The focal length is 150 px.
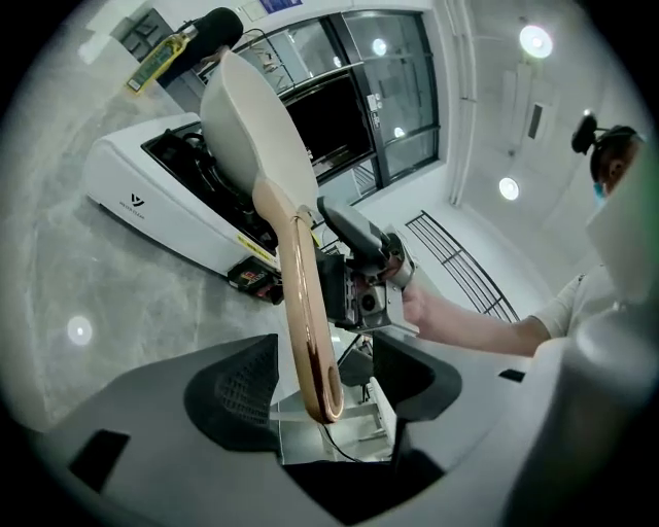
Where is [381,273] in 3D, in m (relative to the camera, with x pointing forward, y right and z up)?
(0.176, 0.060, -0.013)

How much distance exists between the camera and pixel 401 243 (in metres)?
0.173

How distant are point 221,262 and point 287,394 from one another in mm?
219

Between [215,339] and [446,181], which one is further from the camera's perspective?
[446,181]

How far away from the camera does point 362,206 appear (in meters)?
2.879

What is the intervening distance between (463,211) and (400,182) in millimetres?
1863

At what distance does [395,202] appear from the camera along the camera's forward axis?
2.976 m

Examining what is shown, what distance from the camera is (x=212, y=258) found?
0.557 ft

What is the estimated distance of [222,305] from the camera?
0.194 metres

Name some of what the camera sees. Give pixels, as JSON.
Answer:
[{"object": "handle", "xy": [300, 300]}]

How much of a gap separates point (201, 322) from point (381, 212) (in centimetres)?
335.1

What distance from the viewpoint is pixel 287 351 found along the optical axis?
0.264 metres

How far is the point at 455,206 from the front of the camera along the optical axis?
10.216 ft

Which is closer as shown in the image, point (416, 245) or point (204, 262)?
point (204, 262)

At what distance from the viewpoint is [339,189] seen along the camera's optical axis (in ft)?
9.045

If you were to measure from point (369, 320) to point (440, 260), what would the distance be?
11.532ft

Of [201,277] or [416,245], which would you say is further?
[416,245]

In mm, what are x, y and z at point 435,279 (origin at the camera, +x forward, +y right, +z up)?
(2753, 2102, -354)
